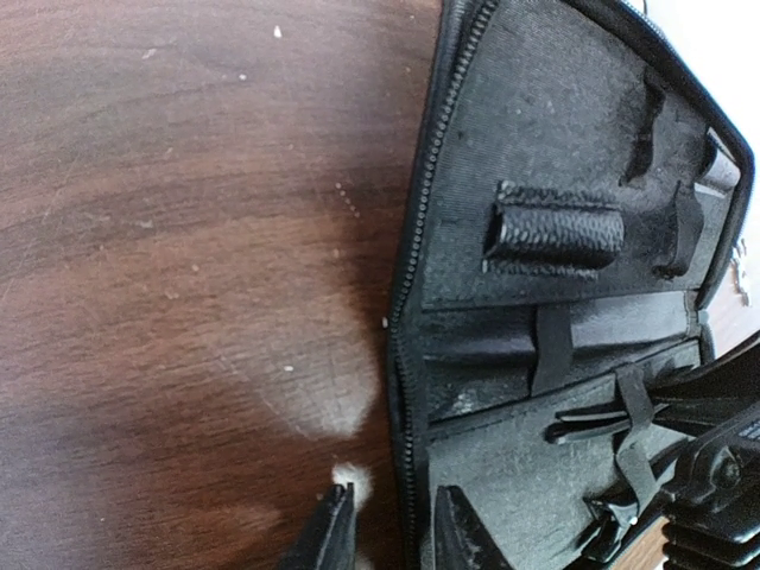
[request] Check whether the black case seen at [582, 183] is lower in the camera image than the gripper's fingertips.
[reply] no
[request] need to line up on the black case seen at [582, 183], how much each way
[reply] right 2.2 in, up 2.9 in
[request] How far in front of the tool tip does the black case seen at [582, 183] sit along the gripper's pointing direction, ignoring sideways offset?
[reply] 1.9 in
